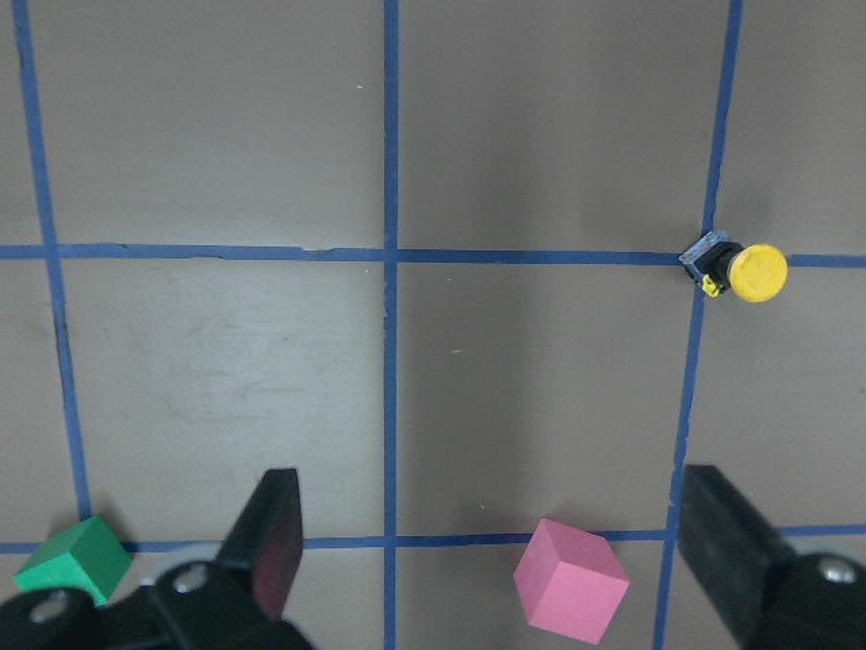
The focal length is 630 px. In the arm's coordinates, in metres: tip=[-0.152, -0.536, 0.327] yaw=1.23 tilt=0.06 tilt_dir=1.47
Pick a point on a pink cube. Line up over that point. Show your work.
Pink cube: at (573, 596)
Where the gripper would land: (445, 291)
Error right in the image ≈ 0.092 m
Error up in the image ≈ -0.226 m
Image right, in the arm's axes = (cos(yaw), sin(yaw)) = (cos(1.23), sin(1.23)) = (0.334, 0.942)
Image up, in the arm's axes = (-sin(yaw), cos(yaw)) = (-0.942, 0.334)
Move = error right × image right + error up × image up = 0.092 × (0.334, 0.942) + (-0.226) × (-0.942, 0.334) = (0.244, 0.011) m
Target = tip + move = (-0.152, -0.536) + (0.244, 0.011) = (0.092, -0.525) m
Distance to move = √(0.244² + 0.011²) = 0.244 m
Lined up already (within 0.02 m)? 0.244 ≥ 0.02, so no
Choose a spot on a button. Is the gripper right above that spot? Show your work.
Button: at (739, 267)
Where the gripper would land: (445, 291)
Error right in the image ≈ 0.190 m
Error up in the image ≈ 0.023 m
Image right, in the arm's axes = (cos(yaw), sin(yaw)) = (cos(1.23), sin(1.23)) = (0.334, 0.942)
Image up, in the arm's axes = (-sin(yaw), cos(yaw)) = (-0.942, 0.334)
Move = error right × image right + error up × image up = 0.190 × (0.334, 0.942) + 0.023 × (-0.942, 0.334) = (0.042, 0.187) m
Target = tip + move = (-0.152, -0.536) + (0.042, 0.187) = (-0.110, -0.349) m
Distance to move = √(0.042² + 0.187²) = 0.192 m
Lined up (within 0.02 m)? 0.192 ≥ 0.02, so no
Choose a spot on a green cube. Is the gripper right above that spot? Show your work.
Green cube: at (75, 562)
Where the gripper would land: (445, 291)
Error right in the image ≈ -0.274 m
Error up in the image ≈ -0.187 m
Image right, in the arm's axes = (cos(yaw), sin(yaw)) = (cos(1.23), sin(1.23)) = (0.334, 0.942)
Image up, in the arm's axes = (-sin(yaw), cos(yaw)) = (-0.942, 0.334)
Move = error right × image right + error up × image up = -0.274 × (0.334, 0.942) + (-0.187) × (-0.942, 0.334) = (0.085, -0.321) m
Target = tip + move = (-0.152, -0.536) + (0.085, -0.321) = (-0.067, -0.857) m
Distance to move = √(0.085² + (-0.321)²) = 0.332 m
Lined up (within 0.02 m)? 0.332 ≥ 0.02, so no
